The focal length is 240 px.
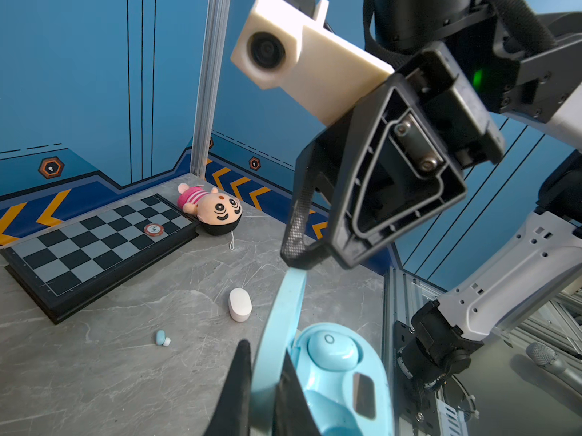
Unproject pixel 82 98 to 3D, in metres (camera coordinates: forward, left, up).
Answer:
(0.449, 0.431, 0.231)

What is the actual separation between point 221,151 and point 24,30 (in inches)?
21.48

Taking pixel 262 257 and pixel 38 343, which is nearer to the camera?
pixel 38 343

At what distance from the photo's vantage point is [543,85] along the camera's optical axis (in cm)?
18.3

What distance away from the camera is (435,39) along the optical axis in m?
0.172

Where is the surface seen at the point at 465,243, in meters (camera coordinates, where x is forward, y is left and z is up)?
(0.705, -0.450, -0.061)

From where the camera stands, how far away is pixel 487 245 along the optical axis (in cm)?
69.0

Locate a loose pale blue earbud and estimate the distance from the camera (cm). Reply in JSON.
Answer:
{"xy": [161, 337], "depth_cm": 37.2}

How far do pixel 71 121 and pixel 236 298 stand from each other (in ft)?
1.568

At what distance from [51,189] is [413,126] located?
2.166ft

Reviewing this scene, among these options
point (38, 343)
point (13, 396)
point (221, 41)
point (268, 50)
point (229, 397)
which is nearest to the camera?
point (229, 397)

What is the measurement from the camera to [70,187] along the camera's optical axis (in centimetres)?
49.3

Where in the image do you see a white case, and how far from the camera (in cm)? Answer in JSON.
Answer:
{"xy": [239, 303], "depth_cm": 45.7}

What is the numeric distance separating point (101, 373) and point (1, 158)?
1.284 ft

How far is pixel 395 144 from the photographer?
0.125 metres

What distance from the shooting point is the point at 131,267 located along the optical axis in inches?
17.21

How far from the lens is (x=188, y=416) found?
32.0 centimetres

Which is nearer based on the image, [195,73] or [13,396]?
[13,396]

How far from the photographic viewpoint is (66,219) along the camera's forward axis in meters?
0.513

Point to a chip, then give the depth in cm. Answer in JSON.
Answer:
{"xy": [153, 229], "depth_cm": 50.7}
